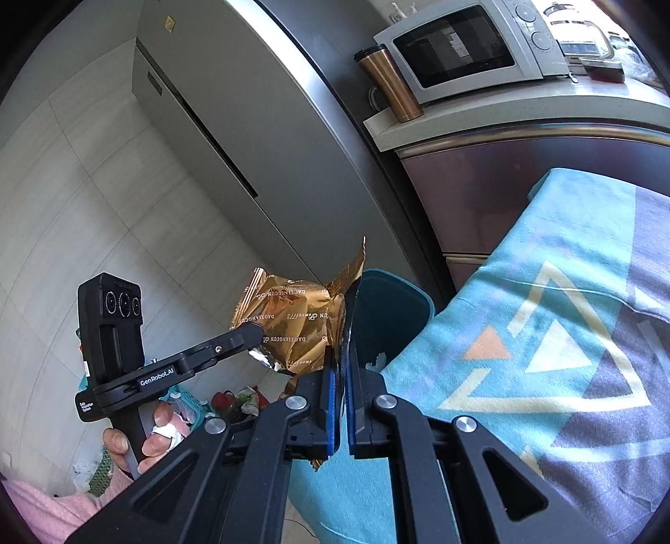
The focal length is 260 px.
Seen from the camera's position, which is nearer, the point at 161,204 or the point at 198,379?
the point at 161,204

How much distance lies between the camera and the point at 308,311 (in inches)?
7.84

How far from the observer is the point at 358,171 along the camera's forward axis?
518mm

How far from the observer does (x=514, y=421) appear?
0.108 m

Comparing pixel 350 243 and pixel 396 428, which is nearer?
pixel 396 428

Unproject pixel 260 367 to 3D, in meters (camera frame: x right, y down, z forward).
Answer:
(-0.462, 0.472, 1.468)

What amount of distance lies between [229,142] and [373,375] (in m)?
0.851

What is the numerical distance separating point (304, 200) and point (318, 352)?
2.009ft

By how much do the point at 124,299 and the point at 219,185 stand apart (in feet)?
3.173

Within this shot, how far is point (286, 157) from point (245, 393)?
4.318 ft

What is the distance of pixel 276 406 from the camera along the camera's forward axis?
0.075 m

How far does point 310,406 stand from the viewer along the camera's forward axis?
0.079 m

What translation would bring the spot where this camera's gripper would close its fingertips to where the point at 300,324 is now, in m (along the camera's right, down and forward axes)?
(-0.029, -0.010, 0.068)

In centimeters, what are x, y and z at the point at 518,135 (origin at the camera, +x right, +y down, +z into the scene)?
(32.0, -27.3, 30.7)

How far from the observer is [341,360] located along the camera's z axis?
0.329 ft

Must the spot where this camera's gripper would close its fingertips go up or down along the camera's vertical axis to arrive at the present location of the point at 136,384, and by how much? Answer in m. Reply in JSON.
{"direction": "down", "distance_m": 0.024}

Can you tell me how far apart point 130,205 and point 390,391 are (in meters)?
1.342

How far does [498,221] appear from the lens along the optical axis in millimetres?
480

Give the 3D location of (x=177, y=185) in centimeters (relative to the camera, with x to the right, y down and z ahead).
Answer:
(-79.4, -52.2, 102.9)

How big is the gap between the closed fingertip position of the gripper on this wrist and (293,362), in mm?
75

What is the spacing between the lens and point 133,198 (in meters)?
0.891

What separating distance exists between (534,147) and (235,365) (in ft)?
5.161

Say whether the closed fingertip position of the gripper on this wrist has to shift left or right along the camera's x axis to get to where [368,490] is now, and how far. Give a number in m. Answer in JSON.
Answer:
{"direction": "right", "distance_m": 0.019}

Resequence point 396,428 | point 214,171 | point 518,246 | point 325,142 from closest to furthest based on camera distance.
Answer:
point 396,428, point 518,246, point 325,142, point 214,171

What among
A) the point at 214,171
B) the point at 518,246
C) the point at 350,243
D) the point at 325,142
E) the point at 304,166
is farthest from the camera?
the point at 214,171

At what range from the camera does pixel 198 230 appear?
1143mm

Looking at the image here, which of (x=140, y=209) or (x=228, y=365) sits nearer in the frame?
(x=140, y=209)
